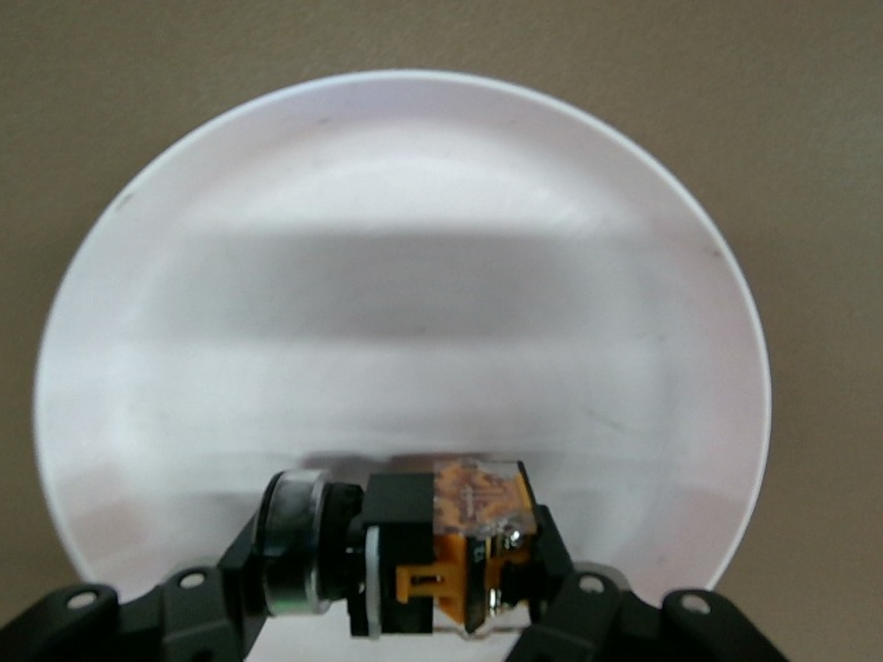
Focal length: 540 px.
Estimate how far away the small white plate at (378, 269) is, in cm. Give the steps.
Real size ≈ 17.1 cm
Edge pixels: (46, 334), (761, 336)
Size in pixels = √((761 - 46)² + (336 - 334)²) = 715 px
Distance from the camera = focal length × real size / size in pixels = 540 × 17.1 / 715 = 12.9 cm
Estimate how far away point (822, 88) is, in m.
0.137
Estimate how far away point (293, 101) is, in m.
0.113
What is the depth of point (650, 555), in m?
0.160
